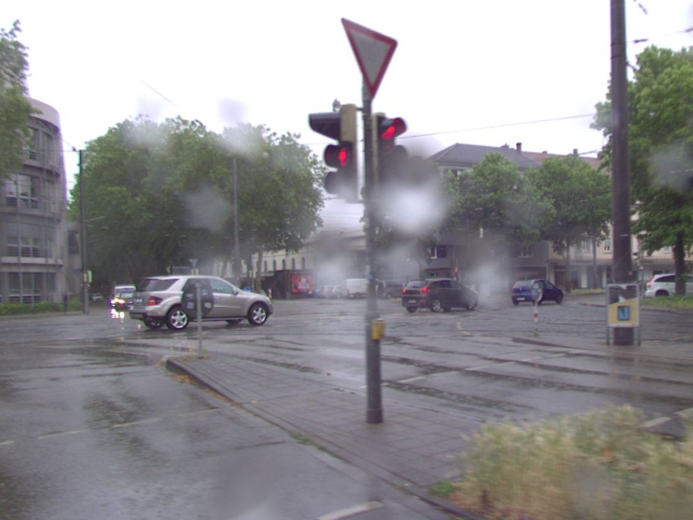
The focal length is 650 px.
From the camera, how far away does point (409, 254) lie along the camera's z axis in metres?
64.8

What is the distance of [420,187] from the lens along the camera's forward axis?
61686 mm

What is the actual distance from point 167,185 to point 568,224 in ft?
145

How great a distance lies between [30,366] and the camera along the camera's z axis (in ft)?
42.9

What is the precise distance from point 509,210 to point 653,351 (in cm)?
5461

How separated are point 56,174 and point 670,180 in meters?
52.7

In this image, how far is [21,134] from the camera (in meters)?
44.6

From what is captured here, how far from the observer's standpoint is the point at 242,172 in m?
68.6

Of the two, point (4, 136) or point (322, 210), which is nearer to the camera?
point (4, 136)

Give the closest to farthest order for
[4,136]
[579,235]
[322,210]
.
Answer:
1. [4,136]
2. [579,235]
3. [322,210]

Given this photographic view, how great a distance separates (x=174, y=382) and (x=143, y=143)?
7393 cm

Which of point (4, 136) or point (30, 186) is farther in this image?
point (30, 186)

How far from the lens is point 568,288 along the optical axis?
7065 cm

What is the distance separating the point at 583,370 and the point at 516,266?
2649 inches

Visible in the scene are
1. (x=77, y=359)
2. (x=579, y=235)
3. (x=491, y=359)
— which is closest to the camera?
(x=491, y=359)

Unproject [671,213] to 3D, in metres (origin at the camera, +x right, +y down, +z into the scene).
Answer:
(16.27, -2.32, 31.04)

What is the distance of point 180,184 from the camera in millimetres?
71413

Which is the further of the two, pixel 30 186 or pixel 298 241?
pixel 298 241

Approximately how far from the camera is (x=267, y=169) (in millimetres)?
69061

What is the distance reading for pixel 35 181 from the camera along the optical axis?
61267 millimetres

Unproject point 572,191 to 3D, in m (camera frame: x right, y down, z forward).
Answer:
(23.72, -7.04, 66.33)

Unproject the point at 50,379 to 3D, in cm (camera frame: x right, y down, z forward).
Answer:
(-467, 187, 1120)

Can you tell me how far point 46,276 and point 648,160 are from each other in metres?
51.4
